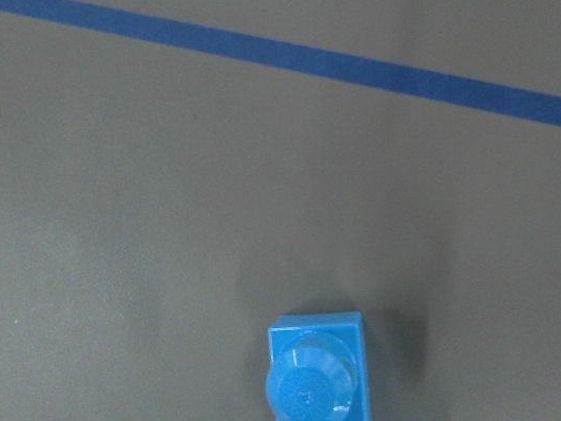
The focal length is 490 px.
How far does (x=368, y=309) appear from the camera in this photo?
182 millimetres

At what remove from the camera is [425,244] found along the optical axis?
17.7cm

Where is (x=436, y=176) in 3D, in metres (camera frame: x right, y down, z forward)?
(0.056, -0.012, 0.176)

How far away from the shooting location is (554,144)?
16.7 cm

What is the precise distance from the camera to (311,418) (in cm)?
14.8

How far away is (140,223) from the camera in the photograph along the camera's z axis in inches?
7.89

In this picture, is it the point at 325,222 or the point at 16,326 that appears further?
the point at 16,326

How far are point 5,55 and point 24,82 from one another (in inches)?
0.60

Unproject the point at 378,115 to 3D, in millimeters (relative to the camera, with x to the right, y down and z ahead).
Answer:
(36, -35, 180)

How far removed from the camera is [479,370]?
17.4 cm

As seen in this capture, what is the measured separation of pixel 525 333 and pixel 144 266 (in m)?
0.146

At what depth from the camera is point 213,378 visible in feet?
0.640

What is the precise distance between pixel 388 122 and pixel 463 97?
2.8cm

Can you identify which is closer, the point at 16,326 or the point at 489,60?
the point at 489,60

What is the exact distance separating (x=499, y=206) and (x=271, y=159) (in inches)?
3.34

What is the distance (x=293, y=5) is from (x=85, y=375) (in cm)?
17.0

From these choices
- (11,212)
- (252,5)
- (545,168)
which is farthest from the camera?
(11,212)

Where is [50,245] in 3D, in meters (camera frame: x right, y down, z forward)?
(-0.096, 0.014, 0.209)

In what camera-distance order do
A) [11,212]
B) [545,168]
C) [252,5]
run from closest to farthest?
[545,168] < [252,5] < [11,212]

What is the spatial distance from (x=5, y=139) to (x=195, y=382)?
0.424ft

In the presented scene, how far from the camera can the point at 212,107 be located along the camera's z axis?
0.193 m

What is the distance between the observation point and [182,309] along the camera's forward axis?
0.197 meters
